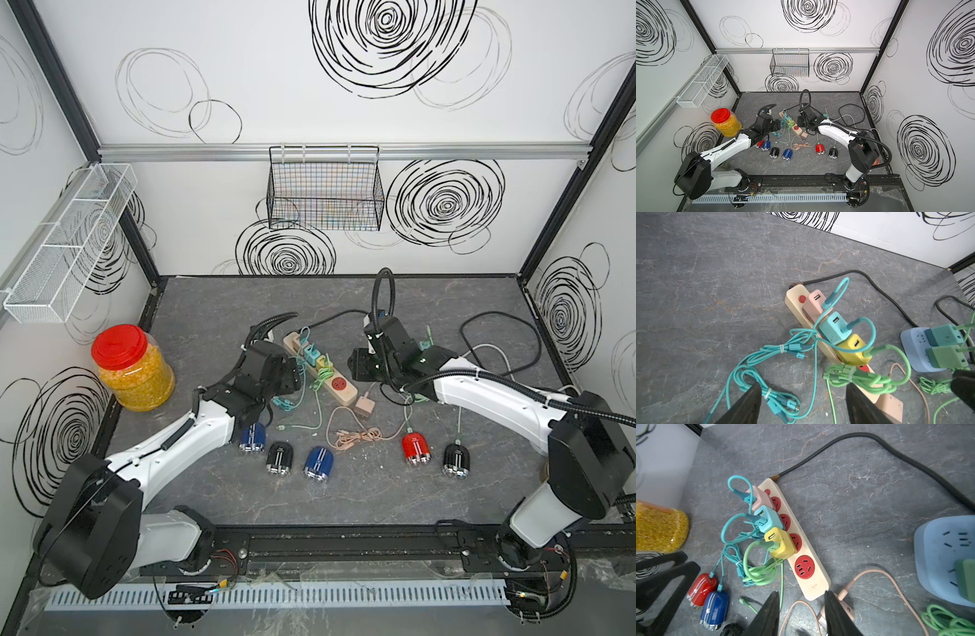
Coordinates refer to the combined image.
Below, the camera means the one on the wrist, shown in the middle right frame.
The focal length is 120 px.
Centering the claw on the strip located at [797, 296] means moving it 1.5 centimeters to the left and 1.8 centimeters up.
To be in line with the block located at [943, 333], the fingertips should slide 31.4 centimeters to the right.
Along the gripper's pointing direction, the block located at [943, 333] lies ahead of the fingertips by 16.0 centimeters.
